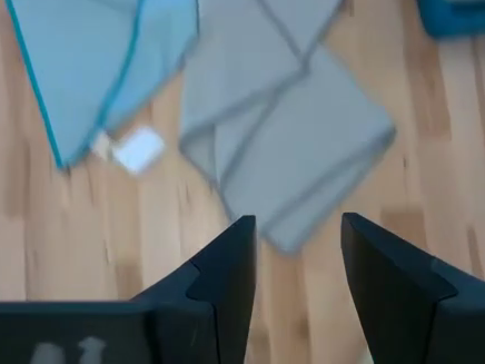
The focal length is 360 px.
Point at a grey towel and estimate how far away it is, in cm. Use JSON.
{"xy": [288, 135], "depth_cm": 40.2}
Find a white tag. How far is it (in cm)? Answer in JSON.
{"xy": [138, 150], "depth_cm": 40.4}
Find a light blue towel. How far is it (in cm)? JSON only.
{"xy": [106, 20], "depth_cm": 42.5}
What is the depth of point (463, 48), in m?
0.41
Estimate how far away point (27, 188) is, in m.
0.40
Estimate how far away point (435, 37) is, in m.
0.40
